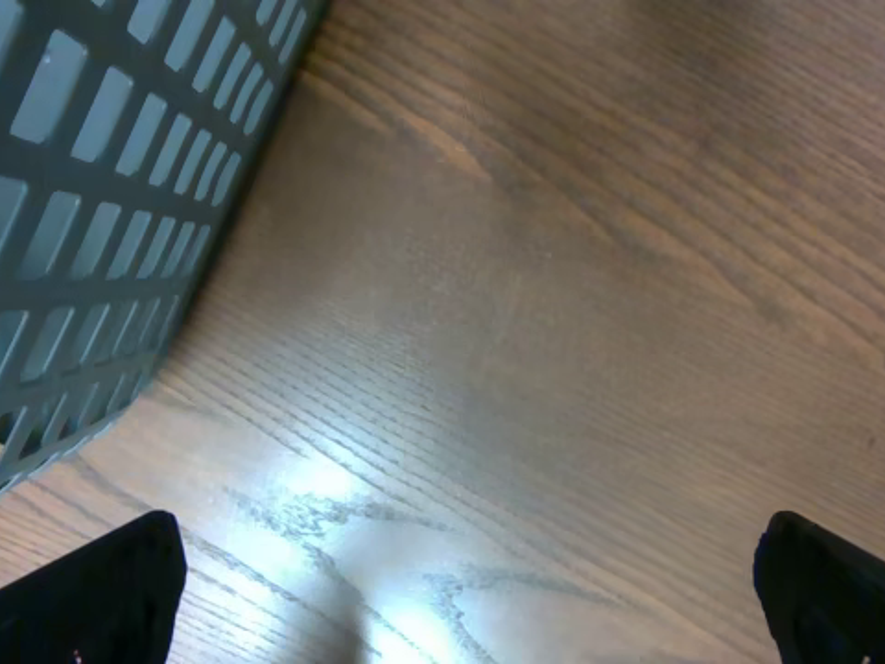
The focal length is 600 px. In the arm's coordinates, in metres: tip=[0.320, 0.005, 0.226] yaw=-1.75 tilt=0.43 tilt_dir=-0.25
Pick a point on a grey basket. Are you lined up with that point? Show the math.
Grey basket: pixel (70, 111)
Spot straight below the gripper: (450, 381)
Gap right in the image ≈ -0.096 m
Gap up in the image ≈ 0.087 m
Image right, in the arm's axes = (cos(yaw), sin(yaw)) = (cos(-1.75), sin(-1.75)) = (-0.178, -0.984)
Image up, in the arm's axes = (-sin(yaw), cos(yaw)) = (0.984, -0.178)
Move = gap right × image right + gap up × image up = -0.096 × (-0.178, -0.984) + 0.087 × (0.984, -0.178) = (0.103, 0.079) m
Goal = tip + move = (0.320, 0.005) + (0.103, 0.079) = (0.423, 0.084) m
Length of the move = √(0.103² + 0.079²) = 0.130 m
Lined up (within 0.02 m)? 0.130 ≥ 0.02, so no
